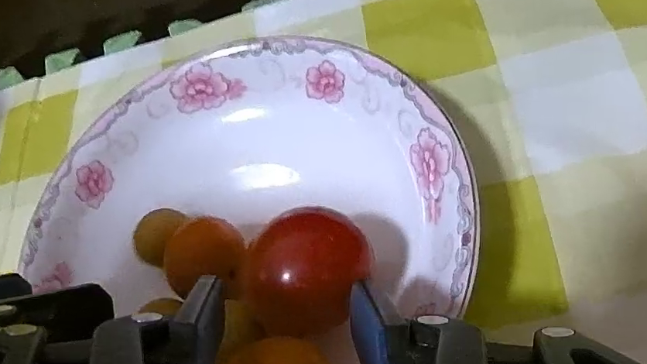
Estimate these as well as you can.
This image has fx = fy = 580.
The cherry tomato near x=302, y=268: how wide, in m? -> 0.04
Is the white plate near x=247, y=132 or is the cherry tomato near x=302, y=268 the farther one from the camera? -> white plate
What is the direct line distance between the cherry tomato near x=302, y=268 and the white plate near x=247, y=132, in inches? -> 4
